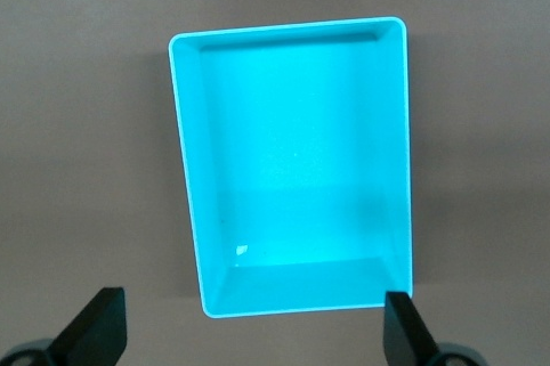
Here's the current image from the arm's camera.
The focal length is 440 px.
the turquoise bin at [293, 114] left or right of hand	right
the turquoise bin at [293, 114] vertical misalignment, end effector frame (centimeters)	up 5
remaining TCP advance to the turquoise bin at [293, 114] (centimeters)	40
